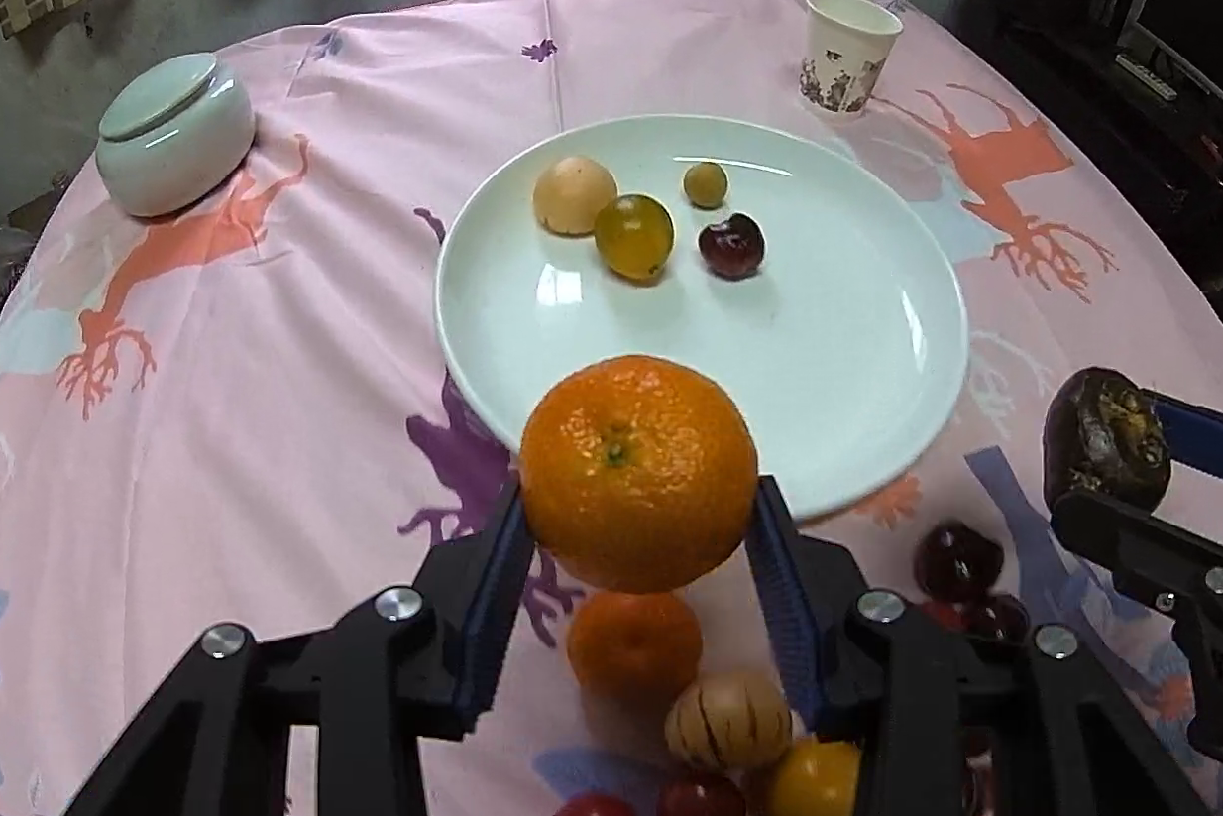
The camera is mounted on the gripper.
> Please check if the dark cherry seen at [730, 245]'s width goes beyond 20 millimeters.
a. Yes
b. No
a
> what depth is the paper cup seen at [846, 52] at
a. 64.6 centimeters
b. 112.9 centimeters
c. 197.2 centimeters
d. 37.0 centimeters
d
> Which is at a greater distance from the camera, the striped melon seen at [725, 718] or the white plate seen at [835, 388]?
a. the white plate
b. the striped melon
a
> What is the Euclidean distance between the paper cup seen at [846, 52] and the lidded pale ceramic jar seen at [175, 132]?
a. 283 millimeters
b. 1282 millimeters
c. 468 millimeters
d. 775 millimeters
c
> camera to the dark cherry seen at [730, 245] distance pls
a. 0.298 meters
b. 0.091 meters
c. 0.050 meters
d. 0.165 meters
a
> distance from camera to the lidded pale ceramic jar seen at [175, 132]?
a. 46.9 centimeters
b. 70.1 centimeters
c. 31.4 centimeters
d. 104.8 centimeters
c
